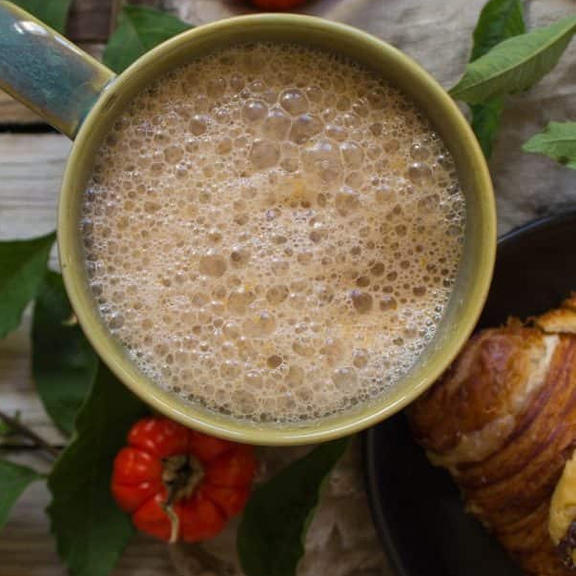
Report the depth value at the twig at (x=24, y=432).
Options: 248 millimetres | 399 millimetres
399 millimetres

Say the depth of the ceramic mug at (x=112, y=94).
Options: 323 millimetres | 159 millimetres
323 millimetres

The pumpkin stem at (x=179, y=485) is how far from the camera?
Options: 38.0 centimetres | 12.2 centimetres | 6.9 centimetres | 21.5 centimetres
38.0 centimetres

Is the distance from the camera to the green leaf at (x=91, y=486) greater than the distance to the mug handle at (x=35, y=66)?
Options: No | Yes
Yes

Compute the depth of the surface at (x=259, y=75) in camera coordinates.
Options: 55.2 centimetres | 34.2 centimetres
34.2 centimetres

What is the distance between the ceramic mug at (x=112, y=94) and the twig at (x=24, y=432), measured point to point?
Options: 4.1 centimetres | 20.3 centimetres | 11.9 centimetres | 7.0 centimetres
11.9 centimetres

